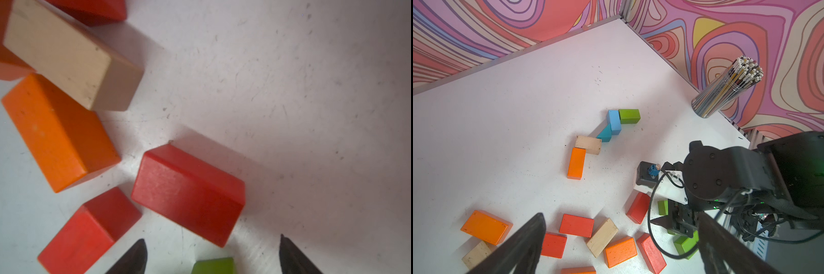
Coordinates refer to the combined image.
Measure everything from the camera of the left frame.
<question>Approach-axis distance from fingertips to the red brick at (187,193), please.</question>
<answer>Something like 1.0 centimeters.</answer>
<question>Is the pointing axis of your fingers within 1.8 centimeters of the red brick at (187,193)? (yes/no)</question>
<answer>no</answer>
